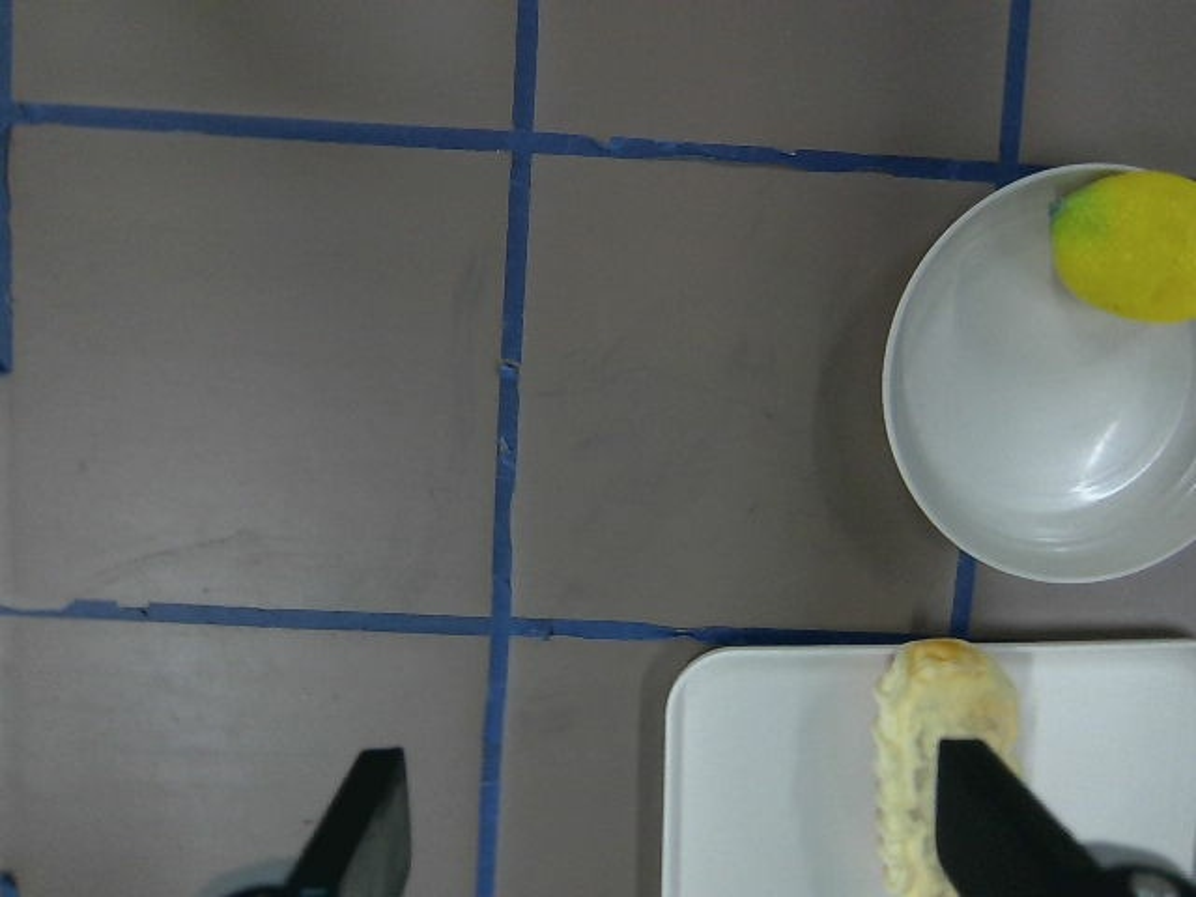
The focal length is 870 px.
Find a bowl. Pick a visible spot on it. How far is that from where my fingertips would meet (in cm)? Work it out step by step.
Where the fingertips would meet: pixel (665, 761), depth: about 16.0 cm
Bowl: pixel (1039, 412), depth: about 43.9 cm
Ahead = object depth - fingertip depth = 43.9 - 16.0 = 27.9 cm
Right of the fingertips: about 21.0 cm
Down from the fingertips: about -7.6 cm
Distance = sqrt(ahead^2 + right^2 + down^2) = sqrt(27.9^2 + 21.0^2 + (-7.6)^2) = 35.7 cm
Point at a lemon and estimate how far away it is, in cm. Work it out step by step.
Position in the image: (1124, 232)
Edge pixels: (1123, 174), (1123, 314)
Size in pixels = 314 - 174 = 140 px
Physical size: about 6.2 cm
Distance = focal length * physical size / size in pixels = 870 * 6.2 / 140 = 38.5 cm
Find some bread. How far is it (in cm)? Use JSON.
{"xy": [944, 690], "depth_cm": 41.1}
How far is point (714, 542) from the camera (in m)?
0.443
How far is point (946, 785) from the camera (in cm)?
14.2
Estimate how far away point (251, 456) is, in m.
0.426
